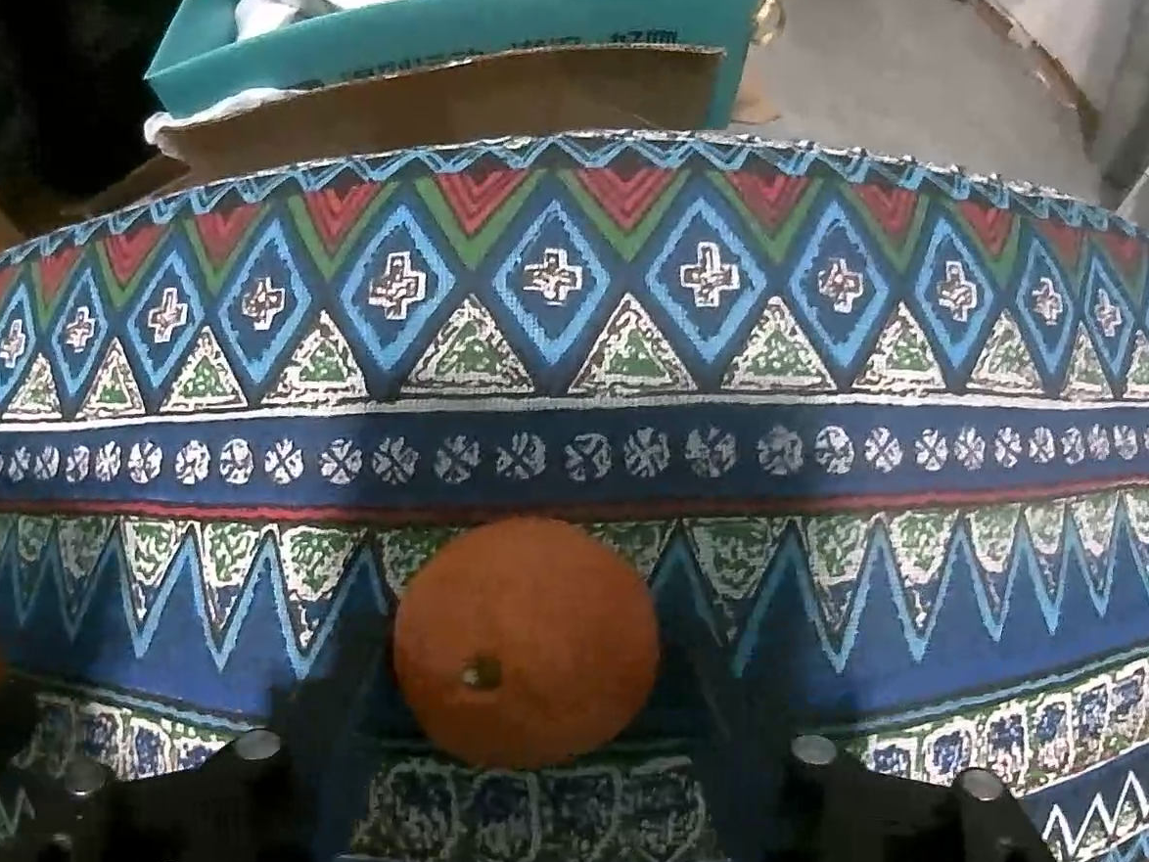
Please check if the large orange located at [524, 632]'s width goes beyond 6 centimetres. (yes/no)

no

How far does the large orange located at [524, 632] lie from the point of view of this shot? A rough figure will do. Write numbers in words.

nine centimetres

